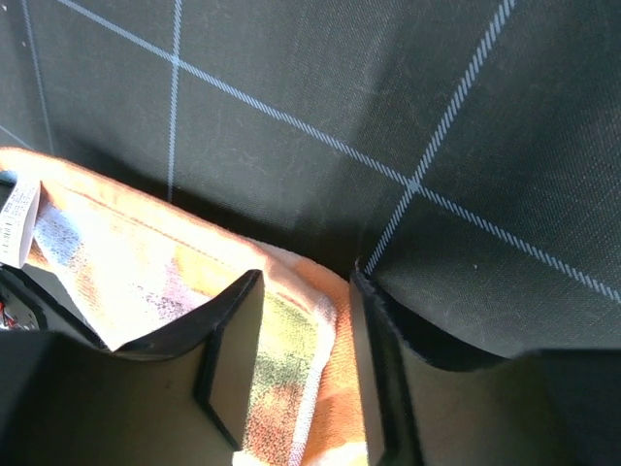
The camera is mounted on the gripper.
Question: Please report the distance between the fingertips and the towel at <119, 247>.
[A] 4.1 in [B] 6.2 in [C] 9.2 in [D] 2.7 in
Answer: [A] 4.1 in

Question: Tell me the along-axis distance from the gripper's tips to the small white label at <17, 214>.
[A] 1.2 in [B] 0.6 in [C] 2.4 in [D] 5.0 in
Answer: [C] 2.4 in

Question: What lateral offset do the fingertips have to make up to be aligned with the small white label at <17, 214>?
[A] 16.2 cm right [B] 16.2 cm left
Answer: [B] 16.2 cm left

